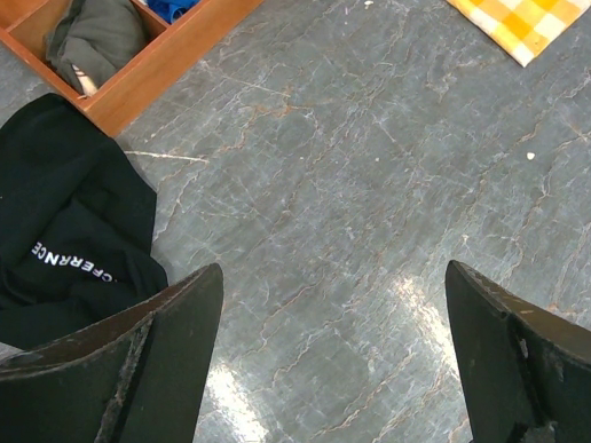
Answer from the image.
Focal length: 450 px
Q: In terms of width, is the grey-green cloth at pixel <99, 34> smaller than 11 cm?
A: yes
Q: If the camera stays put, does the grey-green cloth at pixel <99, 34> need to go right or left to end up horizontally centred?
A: right
